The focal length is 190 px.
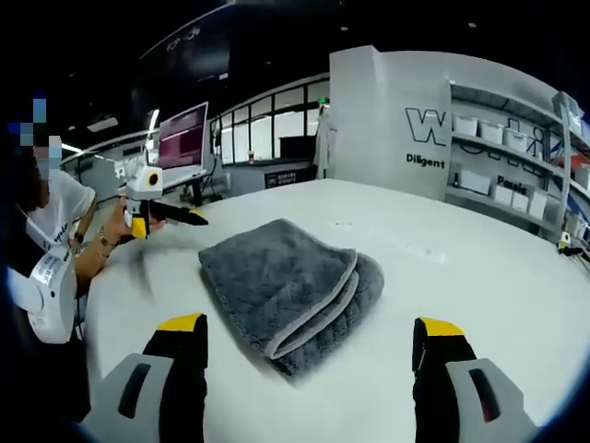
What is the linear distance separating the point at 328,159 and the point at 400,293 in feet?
8.413

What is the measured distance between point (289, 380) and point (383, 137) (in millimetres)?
2765

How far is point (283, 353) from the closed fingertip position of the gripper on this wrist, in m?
0.065

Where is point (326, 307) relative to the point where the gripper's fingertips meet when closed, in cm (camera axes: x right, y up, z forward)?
(1.2, -2.5, 6.0)

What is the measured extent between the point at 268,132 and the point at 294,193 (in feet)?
14.015

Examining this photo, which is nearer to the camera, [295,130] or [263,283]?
[263,283]

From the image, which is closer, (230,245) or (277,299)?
(277,299)

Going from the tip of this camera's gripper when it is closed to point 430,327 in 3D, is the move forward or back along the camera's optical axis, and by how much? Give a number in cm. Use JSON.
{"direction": "back", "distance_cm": 5.1}

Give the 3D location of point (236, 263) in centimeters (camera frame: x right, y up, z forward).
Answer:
(-9.2, -4.6, 25.1)

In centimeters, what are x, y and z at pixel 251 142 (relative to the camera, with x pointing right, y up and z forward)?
(-145.6, 239.4, 486.4)

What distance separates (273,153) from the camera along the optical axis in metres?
4.424

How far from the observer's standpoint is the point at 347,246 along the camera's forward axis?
378 millimetres

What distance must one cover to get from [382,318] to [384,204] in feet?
1.801

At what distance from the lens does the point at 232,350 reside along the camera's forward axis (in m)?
0.167

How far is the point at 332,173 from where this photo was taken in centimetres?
284.8

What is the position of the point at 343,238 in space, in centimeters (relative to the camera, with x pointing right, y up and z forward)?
(8.4, -1.9, 41.1)

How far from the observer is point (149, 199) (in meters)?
0.297

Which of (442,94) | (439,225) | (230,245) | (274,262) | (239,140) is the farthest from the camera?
(239,140)

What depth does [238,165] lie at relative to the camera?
260.9 centimetres

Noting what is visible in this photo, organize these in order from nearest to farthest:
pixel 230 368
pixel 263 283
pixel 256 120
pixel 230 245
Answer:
pixel 230 368 < pixel 263 283 < pixel 230 245 < pixel 256 120

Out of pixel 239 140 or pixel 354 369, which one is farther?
pixel 239 140

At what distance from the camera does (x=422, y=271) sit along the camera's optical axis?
28.9cm

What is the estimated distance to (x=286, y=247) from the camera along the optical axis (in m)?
0.294

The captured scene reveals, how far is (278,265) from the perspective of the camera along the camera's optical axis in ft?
0.827

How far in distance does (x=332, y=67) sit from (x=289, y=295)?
128.48 inches

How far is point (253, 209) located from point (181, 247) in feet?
0.922

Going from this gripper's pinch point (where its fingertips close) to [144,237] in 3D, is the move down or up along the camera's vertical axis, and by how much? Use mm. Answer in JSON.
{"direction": "up", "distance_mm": 44}
